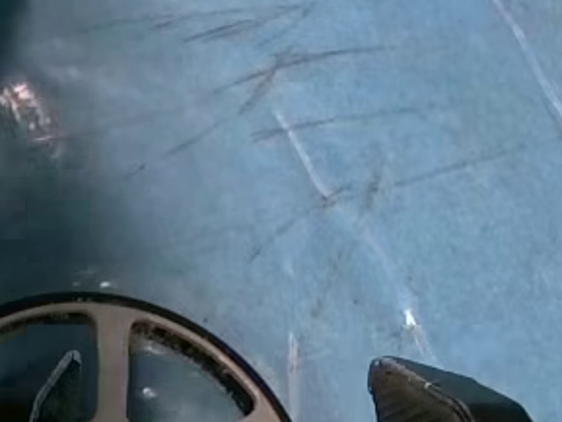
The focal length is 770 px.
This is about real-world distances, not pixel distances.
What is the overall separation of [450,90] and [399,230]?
48mm

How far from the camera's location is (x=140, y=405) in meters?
0.154

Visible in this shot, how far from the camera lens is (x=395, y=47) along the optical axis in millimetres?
227

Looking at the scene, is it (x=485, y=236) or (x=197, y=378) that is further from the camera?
(x=485, y=236)

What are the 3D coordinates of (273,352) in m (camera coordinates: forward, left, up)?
(0.171, 0.002, -0.032)

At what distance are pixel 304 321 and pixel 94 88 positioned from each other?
0.278ft

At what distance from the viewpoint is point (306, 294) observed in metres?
0.182

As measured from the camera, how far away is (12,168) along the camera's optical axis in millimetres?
188

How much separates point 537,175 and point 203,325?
3.79 inches

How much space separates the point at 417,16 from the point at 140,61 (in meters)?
0.080

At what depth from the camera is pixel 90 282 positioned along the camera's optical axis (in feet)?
0.574

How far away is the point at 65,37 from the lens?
0.698 feet

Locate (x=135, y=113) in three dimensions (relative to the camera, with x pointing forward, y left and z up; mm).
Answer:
(202, 39, 25)

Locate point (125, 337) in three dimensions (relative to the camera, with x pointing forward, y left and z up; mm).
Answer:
(155, 32, -26)

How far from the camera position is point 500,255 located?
0.196m

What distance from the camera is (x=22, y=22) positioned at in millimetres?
214

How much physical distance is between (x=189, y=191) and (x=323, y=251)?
36 millimetres

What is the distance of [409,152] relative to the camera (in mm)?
208

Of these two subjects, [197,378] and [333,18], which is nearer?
[197,378]

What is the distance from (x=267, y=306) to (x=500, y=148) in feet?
0.256
